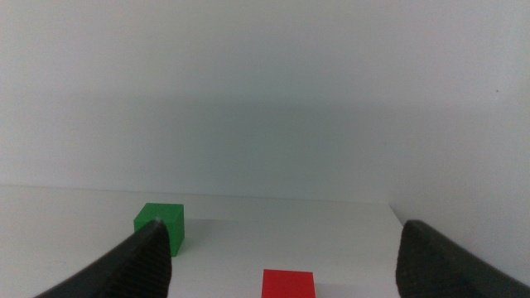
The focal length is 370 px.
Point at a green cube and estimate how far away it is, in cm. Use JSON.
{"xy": [168, 212], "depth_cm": 49.4}
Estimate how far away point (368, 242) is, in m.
0.533
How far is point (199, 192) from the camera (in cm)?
65.6
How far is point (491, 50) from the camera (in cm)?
57.1
